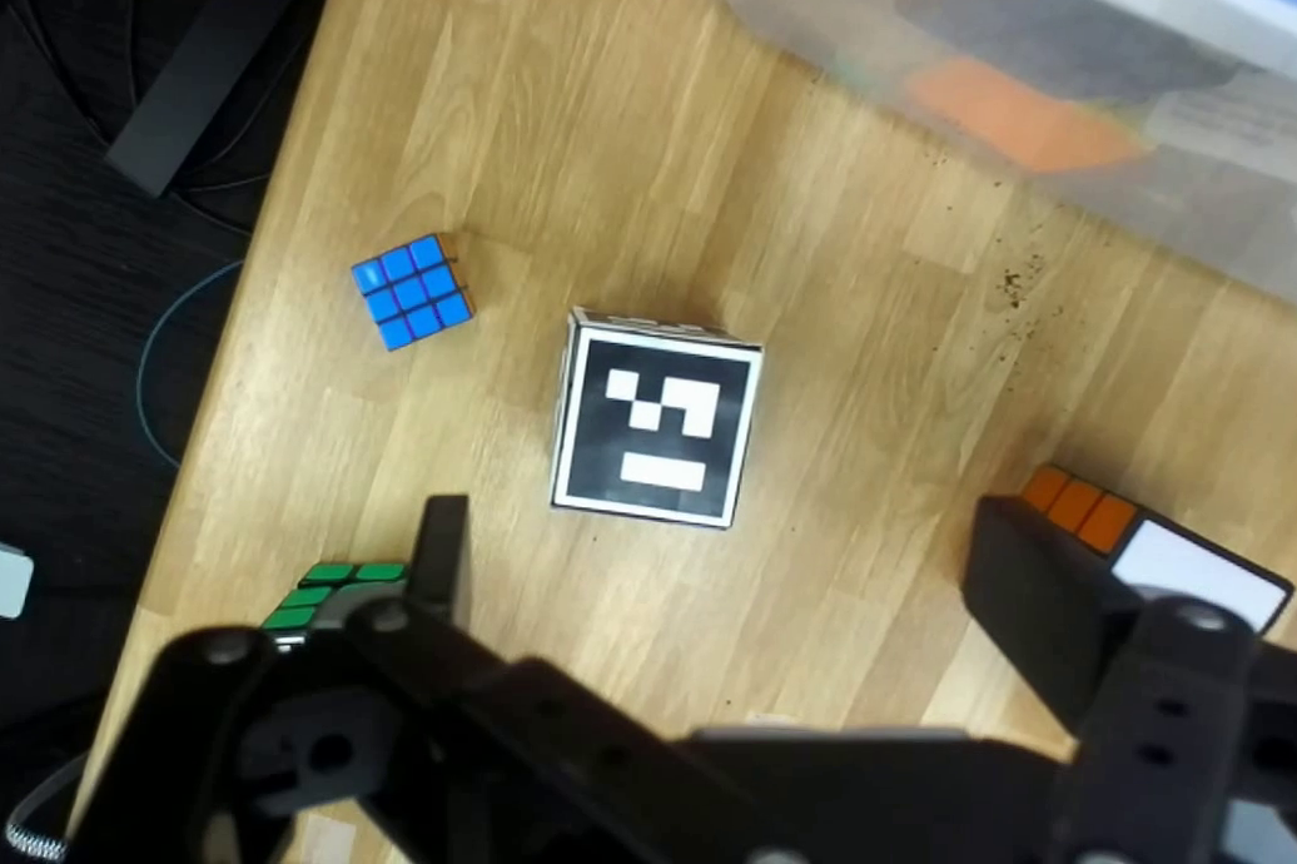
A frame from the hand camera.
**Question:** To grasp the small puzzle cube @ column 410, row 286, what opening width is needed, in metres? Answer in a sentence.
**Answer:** The small puzzle cube @ column 410, row 286 has a width of 0.03 metres.

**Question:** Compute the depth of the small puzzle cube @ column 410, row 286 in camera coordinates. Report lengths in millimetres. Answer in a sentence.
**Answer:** The z-distance from the camera to the small puzzle cube @ column 410, row 286 is 285 millimetres.

